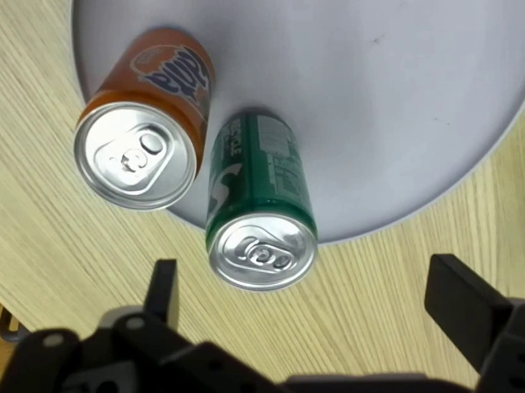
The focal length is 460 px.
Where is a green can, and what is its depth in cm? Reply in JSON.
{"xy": [261, 177], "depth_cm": 23.1}
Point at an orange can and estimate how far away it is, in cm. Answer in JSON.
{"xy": [151, 120], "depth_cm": 19.0}
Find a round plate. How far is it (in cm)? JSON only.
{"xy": [395, 108], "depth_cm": 28.9}
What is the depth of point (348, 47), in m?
0.268
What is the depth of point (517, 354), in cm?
9.1
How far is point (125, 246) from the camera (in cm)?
36.9
